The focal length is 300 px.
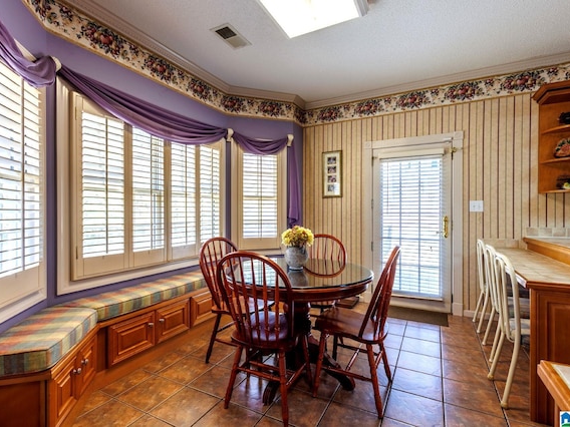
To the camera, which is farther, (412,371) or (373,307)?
(412,371)

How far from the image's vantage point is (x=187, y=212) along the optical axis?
3.06 metres

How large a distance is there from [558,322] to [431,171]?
2199mm

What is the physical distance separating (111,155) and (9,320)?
1.29 metres

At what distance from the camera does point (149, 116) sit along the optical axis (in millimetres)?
2583

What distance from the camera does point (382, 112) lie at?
3.78 metres

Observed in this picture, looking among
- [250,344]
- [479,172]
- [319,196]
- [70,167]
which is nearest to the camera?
[250,344]

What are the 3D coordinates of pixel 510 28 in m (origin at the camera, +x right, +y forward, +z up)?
(1.87, 2.50, 1.54)

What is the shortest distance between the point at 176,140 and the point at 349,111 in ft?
7.61

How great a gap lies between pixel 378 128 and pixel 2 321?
3888 mm

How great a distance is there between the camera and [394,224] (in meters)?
3.75

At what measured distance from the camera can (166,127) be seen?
108 inches

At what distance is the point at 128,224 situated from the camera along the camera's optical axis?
249 cm

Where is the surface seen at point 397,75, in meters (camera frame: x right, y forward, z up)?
(1.26, 3.36, 1.55)

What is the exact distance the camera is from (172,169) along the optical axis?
2.90m

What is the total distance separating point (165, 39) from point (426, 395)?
342 centimetres

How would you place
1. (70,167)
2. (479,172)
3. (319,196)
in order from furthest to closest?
1. (319,196)
2. (479,172)
3. (70,167)

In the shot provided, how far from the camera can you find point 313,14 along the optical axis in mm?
2237

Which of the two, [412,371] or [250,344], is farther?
[412,371]

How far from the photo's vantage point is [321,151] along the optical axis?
4191 millimetres

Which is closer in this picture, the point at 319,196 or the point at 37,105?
the point at 37,105

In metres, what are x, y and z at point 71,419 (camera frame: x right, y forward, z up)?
(-1.19, 1.63, -1.15)

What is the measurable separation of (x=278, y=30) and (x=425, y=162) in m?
2.23
